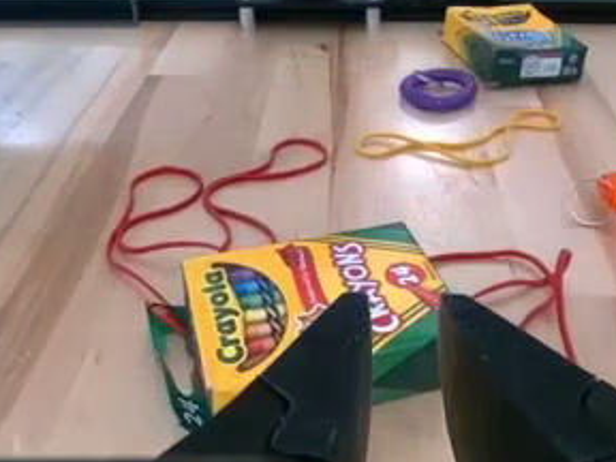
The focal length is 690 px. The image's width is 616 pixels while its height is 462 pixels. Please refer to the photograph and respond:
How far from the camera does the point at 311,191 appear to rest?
375mm

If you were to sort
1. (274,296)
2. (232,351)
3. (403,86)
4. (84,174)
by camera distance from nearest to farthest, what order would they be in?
(232,351) < (274,296) < (84,174) < (403,86)

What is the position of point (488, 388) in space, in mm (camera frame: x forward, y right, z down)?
(78, 21, 18)

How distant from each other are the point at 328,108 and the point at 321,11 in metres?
0.161

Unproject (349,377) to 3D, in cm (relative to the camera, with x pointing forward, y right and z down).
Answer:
(7.7, 0.5, 1.6)

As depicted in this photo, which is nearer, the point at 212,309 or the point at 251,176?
the point at 212,309

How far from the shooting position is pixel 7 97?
1.585ft

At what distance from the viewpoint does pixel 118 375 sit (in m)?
0.272

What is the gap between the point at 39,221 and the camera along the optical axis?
1.181ft

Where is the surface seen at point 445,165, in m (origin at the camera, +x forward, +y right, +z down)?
(0.392, 0.079, -0.037)

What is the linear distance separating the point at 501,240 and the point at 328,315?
254 mm

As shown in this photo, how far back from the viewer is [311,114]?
0.450m

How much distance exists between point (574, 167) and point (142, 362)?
10.20 inches

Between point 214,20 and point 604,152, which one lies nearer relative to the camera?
point 604,152

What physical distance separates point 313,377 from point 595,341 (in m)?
0.234

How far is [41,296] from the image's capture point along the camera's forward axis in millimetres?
312

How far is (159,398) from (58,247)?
116mm

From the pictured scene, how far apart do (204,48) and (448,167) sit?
9.88 inches

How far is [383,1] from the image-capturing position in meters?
0.572

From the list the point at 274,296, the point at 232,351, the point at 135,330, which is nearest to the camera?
the point at 232,351

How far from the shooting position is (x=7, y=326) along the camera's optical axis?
0.976ft

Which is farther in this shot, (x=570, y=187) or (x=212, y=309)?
(x=570, y=187)

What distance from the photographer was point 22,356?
0.283m
